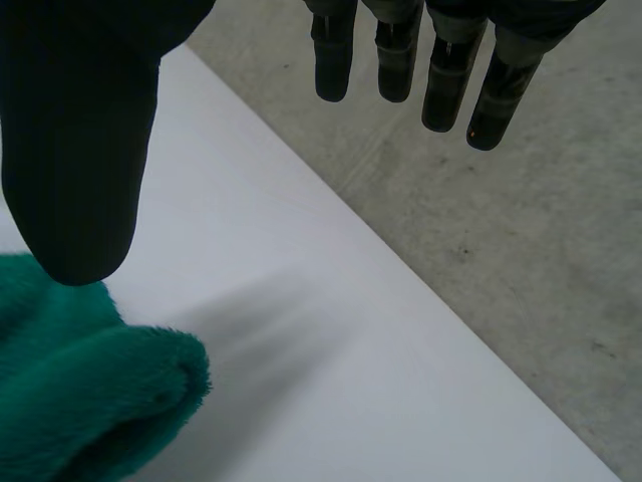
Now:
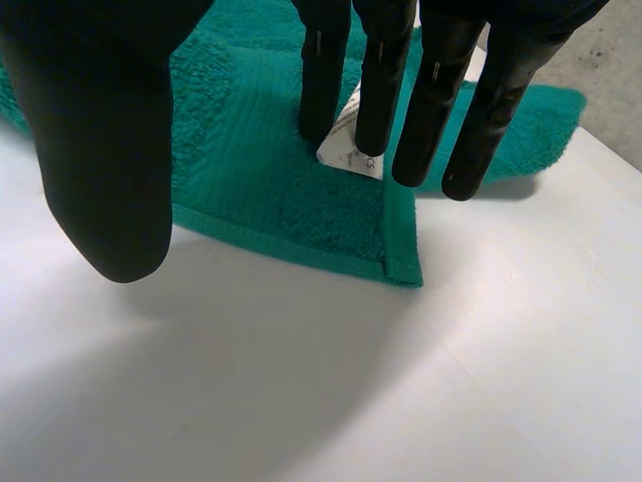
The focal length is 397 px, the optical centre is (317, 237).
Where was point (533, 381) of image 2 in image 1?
out of view
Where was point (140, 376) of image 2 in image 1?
out of view
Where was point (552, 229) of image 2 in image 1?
out of view
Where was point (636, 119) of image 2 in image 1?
[497, 314]
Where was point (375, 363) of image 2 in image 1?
out of view
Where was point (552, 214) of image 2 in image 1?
out of view
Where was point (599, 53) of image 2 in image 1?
[466, 250]
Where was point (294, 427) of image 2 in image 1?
out of view
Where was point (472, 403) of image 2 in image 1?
out of view
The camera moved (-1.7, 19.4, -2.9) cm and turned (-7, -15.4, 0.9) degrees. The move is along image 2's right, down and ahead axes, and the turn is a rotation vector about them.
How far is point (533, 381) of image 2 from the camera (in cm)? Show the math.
In image 1: out of view, so can't triangulate
Estimated depth ≈ 23.8 cm
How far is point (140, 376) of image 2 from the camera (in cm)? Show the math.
In image 1: out of view, so can't triangulate
Estimated depth ≈ 18.7 cm
